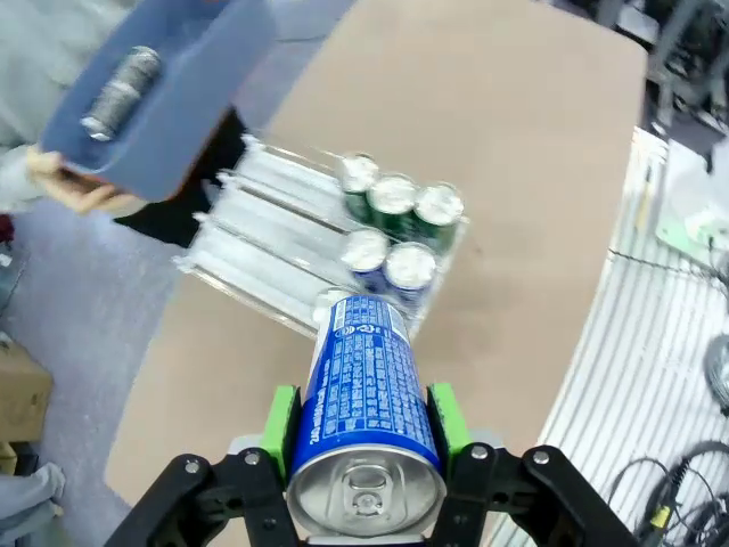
- Which of the two, the surface at column 150, row 269 or the surface at column 646, row 380, is further from the camera?
- The surface at column 150, row 269.
- How much distance separates the camera from the surface at column 62, row 176?
- Approximately 363 millimeters.
- Which sits further from the lens, the surface at column 337, row 528 or the surface at column 104, row 376?
- The surface at column 104, row 376.
- closest to cam between the surface at column 639, row 334 and the surface at column 287, row 494?
- The surface at column 287, row 494.
- Quick check: how far is the surface at column 639, row 334 from the surface at column 287, row 494?
- Approximately 734 millimeters.
